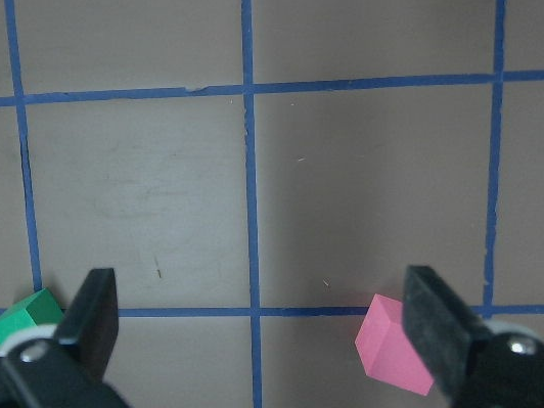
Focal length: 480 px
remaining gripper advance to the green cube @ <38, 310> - 0.307 metres
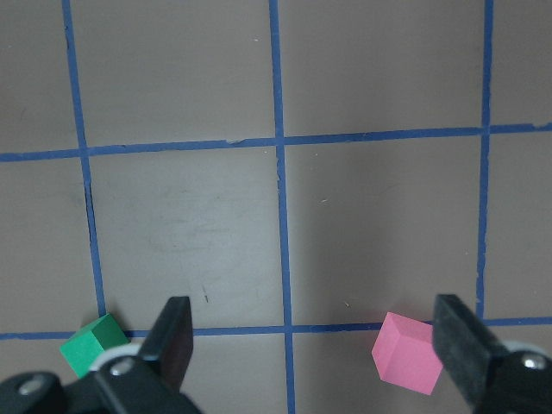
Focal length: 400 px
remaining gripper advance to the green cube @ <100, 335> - 0.292 metres
